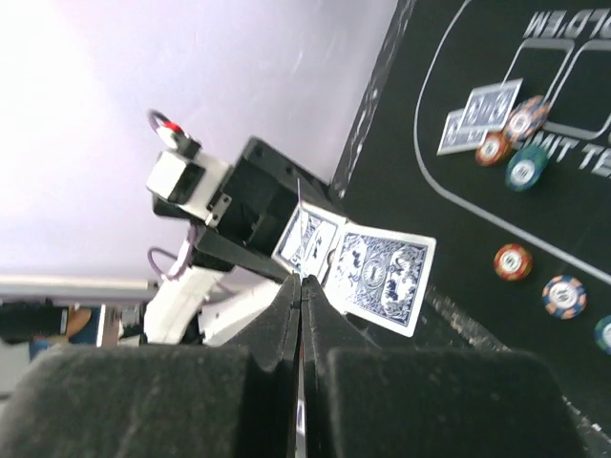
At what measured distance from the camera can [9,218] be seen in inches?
27.26

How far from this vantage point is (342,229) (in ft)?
0.981

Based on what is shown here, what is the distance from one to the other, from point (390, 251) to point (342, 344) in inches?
7.10

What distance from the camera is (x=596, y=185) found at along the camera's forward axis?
39.0 cm

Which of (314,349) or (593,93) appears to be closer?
(314,349)

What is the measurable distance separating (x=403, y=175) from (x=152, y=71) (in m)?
0.484

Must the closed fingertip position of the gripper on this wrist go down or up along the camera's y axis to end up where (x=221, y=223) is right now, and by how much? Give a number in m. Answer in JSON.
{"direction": "up", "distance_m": 0.029}

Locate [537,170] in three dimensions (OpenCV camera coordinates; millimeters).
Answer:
(262, -71, 421)

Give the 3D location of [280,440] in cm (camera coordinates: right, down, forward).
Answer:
(-0.4, 3.5, 6.3)

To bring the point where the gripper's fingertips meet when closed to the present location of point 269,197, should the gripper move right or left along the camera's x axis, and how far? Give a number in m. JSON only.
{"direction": "left", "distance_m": 0.035}

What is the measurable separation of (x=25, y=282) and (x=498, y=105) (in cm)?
89.2

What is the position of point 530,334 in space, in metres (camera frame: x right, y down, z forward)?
(0.261, 0.118, 0.431)

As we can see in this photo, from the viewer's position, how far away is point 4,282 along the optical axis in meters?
0.720

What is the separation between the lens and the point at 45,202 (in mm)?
704

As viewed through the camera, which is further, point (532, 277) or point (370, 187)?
point (370, 187)

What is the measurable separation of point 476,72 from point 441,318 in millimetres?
361

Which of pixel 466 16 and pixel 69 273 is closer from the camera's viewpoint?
pixel 466 16

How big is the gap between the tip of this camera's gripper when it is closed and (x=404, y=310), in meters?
0.111

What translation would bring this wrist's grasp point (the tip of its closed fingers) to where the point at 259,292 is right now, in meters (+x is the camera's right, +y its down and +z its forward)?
(-0.075, 0.078, 0.467)

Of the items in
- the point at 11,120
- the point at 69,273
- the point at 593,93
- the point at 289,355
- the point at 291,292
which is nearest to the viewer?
the point at 289,355

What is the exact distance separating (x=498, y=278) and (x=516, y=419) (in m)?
0.501

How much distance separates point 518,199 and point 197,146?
38.6 centimetres

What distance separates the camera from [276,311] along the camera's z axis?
0.333 ft

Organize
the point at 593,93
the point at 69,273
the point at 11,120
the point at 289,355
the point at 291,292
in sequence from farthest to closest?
the point at 69,273 → the point at 11,120 → the point at 593,93 → the point at 291,292 → the point at 289,355

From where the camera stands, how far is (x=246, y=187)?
363 mm

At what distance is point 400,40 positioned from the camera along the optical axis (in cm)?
69.7

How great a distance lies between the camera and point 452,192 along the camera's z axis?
552mm
